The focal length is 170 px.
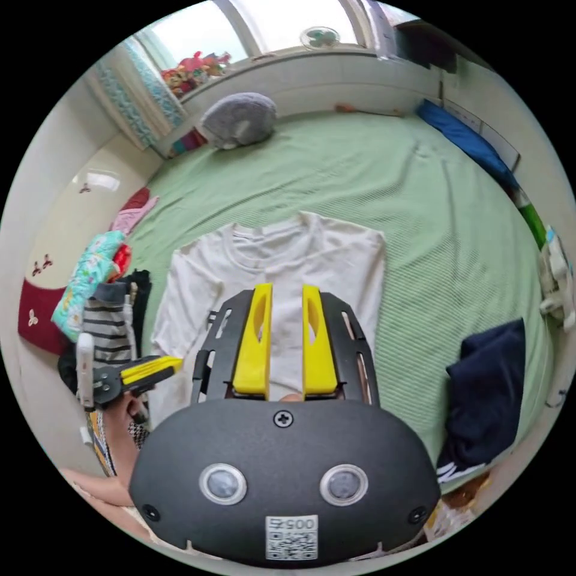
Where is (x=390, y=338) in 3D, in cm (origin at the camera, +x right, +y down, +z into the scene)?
(13.8, 6.4, 20.3)

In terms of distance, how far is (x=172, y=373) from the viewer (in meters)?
0.244

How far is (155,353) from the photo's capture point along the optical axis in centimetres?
30.5

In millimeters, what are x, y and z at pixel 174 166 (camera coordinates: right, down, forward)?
(-777, -846, 777)

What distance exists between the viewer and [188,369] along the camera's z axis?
0.915 ft

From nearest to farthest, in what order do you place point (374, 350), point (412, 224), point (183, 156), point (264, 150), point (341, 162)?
point (374, 350)
point (412, 224)
point (341, 162)
point (264, 150)
point (183, 156)

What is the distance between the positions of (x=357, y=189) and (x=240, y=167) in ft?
1.506

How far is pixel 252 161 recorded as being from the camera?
50.9 centimetres

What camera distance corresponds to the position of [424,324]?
19.4cm

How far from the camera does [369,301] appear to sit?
226 millimetres

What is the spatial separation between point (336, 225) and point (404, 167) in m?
0.307

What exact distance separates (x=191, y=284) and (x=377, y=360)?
38.1cm

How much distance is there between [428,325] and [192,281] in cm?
44.9

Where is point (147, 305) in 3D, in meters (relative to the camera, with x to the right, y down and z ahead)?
(-0.395, 0.035, 0.365)

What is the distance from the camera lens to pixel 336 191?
33.4 cm

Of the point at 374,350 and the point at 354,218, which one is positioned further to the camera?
the point at 354,218

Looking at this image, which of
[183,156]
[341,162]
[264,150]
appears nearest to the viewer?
[341,162]

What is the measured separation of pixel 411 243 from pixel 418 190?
178 mm

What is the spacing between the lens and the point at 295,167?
422mm

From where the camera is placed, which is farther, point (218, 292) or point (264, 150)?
point (264, 150)

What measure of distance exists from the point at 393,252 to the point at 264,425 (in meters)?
0.291

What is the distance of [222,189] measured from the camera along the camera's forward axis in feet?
1.528

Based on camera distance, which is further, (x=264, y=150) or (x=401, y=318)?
(x=264, y=150)
